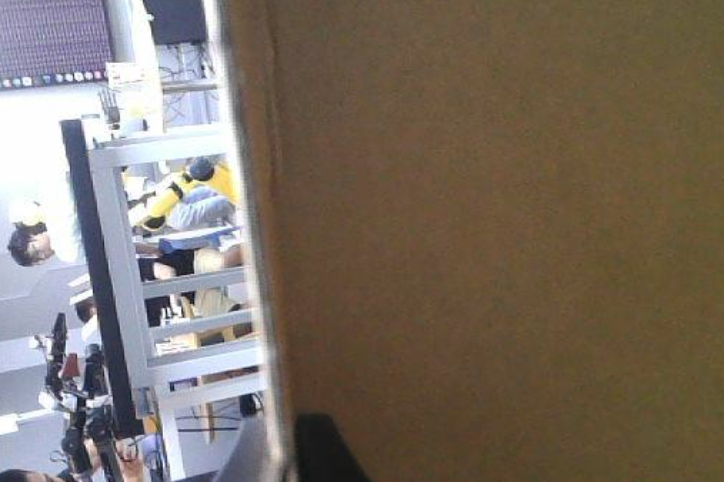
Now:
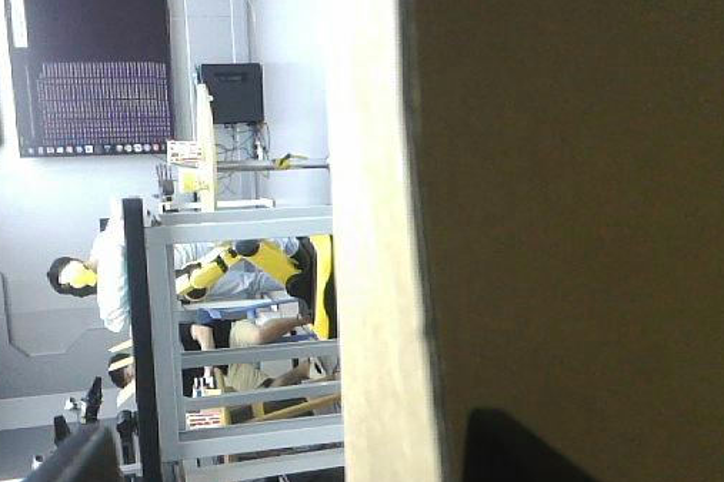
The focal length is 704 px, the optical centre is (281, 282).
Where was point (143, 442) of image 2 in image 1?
[111, 371]
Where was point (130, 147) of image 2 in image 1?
[71, 76]
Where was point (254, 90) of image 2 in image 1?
[195, 6]
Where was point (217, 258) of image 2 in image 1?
[172, 185]
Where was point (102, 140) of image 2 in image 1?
[40, 70]
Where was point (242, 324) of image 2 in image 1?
[204, 252]
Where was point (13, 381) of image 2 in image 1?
out of view
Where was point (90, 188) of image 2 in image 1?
[34, 123]
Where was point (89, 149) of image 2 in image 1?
[27, 81]
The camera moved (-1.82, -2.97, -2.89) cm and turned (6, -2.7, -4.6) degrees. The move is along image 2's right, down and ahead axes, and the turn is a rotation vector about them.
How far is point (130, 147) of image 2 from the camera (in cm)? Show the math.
In image 1: (71, 76)
Lens distortion: small
With the camera's turn undone = (71, 76) rotated by (-6, 2.7, 4.6) degrees = (125, 142)
Disparity in x = 125 − 130 = -5 px, too small to triangulate
Depth ≈ 479.4 cm
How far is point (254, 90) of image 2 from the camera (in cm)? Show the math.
In image 1: (195, 6)
Lens distortion: small
With the camera's turn undone = (195, 6) rotated by (-6, 2.7, 4.6) degrees = (250, 84)
Disparity in y = 84 − 90 = -6 px, too small to triangulate
Depth ≈ 439.6 cm
